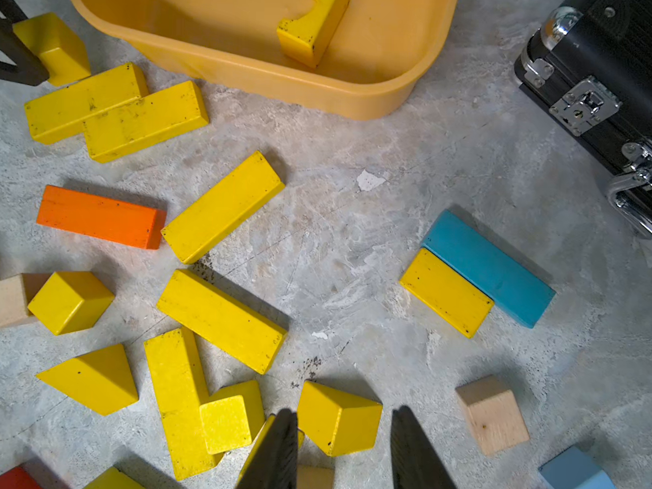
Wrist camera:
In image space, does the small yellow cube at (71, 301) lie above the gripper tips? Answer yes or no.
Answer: Yes.
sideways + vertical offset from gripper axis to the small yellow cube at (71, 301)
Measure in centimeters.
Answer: To line the gripper up with the small yellow cube at (71, 301) in its own frame, it should move 17.9 cm left and 5.0 cm down.
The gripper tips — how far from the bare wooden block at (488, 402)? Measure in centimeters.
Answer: About 15.5 cm from the bare wooden block at (488, 402).
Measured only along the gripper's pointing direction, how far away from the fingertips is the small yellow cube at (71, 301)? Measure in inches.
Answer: Still 4.7 in.
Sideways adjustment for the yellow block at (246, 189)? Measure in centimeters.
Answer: Probably 6.5 cm left.
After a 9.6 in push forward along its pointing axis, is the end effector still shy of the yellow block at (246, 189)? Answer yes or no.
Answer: No
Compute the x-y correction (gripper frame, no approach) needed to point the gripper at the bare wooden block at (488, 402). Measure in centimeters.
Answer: The in-plane displacement from the gripper axis to the bare wooden block at (488, 402) amounts to 9.5 cm right and 9.2 cm down.
